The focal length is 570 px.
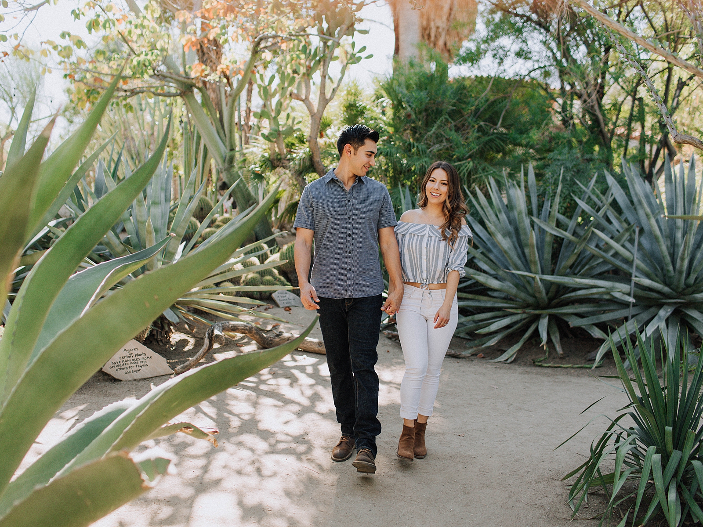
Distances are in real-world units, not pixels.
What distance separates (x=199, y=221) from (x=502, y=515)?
848 centimetres

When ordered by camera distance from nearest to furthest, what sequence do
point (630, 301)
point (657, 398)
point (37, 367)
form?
point (37, 367)
point (657, 398)
point (630, 301)

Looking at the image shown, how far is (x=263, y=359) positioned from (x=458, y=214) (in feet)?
8.34

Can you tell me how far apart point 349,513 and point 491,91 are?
8.13m

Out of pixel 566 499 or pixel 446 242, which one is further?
pixel 446 242

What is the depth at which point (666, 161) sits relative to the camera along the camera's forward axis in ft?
23.7

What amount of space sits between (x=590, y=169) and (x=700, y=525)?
607 cm

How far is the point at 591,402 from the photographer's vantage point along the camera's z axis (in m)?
4.33

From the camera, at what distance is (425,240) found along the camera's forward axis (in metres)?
3.23

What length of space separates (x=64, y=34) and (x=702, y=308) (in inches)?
369

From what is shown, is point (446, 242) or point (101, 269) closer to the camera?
point (101, 269)

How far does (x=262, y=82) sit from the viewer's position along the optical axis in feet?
32.3

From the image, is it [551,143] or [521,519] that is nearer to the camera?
[521,519]

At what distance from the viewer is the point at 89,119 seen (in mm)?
1048

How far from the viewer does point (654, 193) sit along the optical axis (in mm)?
6338

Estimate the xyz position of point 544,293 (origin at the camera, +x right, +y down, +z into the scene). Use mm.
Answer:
(1878, 289, 5603)

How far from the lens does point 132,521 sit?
239cm

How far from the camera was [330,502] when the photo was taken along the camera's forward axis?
2676 mm

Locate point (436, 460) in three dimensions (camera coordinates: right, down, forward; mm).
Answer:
(479, 1106, 3211)

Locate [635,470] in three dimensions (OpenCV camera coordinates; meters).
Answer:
(1.24, 0.90, 2.53)

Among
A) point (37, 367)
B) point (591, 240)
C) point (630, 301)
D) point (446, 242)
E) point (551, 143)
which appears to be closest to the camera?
point (37, 367)

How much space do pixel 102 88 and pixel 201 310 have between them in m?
5.34

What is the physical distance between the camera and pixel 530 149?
9177mm
